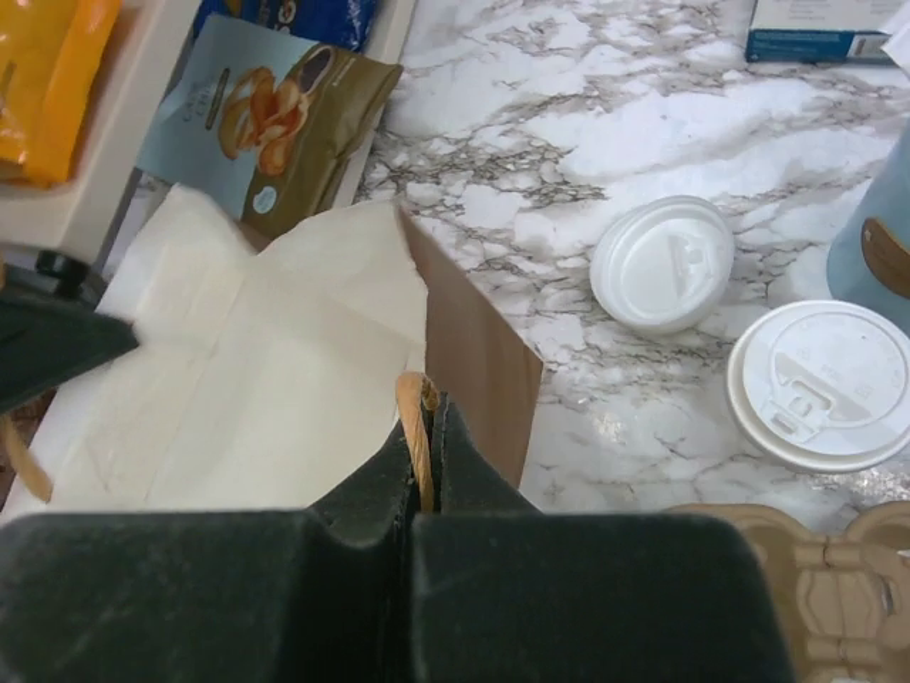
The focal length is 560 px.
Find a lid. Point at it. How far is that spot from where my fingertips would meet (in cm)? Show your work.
Where the fingertips would meet: pixel (436, 418), depth ≈ 14.9 cm
Lid: pixel (661, 262), depth ≈ 38.3 cm
Forward = object depth − fingertip depth = 38.3 − 14.9 = 23.4 cm
Right of the fingertips ≈ 14.6 cm
Down from the fingertips ≈ -7.6 cm
Distance = √(forward² + right² + down²) = √(23.4² + 14.6² + (-7.6)²) = 28.6 cm
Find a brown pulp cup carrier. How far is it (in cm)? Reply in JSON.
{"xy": [839, 586], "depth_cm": 29.6}
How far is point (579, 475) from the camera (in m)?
0.399
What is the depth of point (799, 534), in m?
0.308
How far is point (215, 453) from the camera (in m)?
0.223
